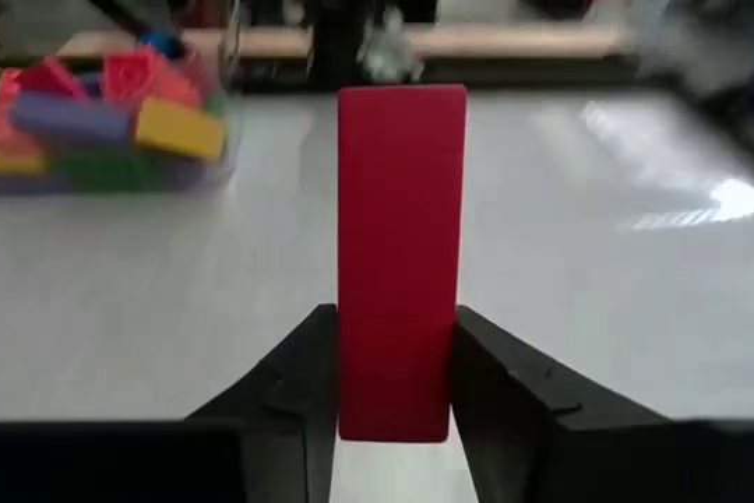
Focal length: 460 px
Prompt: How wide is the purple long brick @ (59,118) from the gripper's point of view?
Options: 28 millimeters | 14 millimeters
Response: 28 millimeters

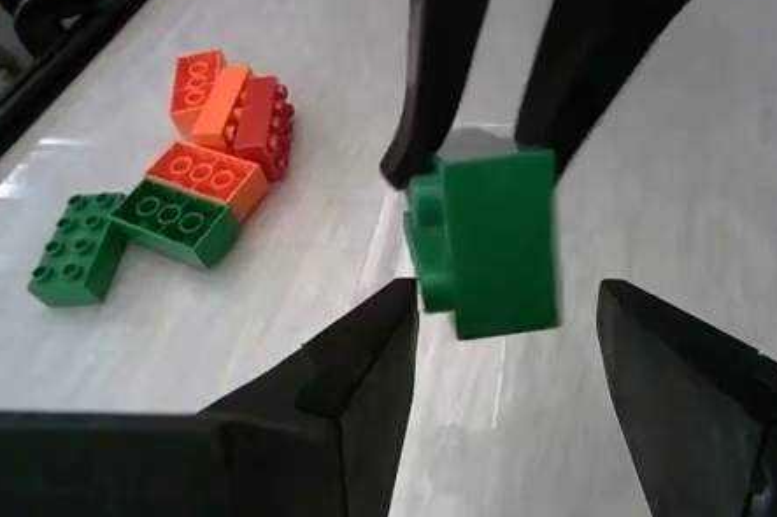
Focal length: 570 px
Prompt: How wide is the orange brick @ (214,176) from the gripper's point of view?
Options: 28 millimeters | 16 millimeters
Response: 28 millimeters

